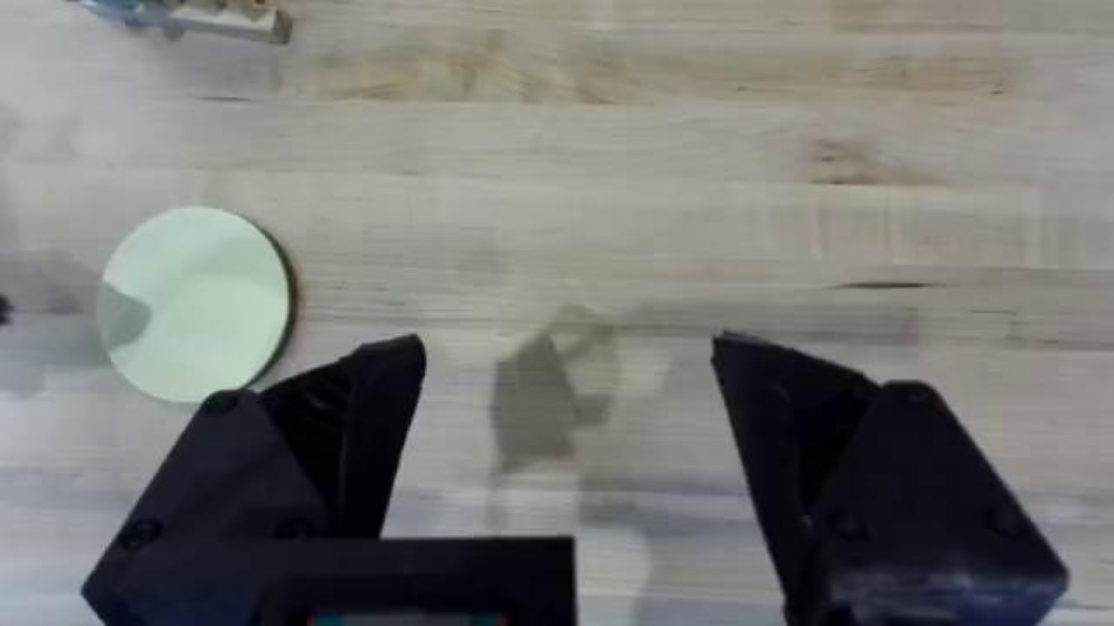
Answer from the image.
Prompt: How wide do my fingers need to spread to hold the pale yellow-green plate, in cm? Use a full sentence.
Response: Measured across, the pale yellow-green plate comes to 12.0 centimetres.

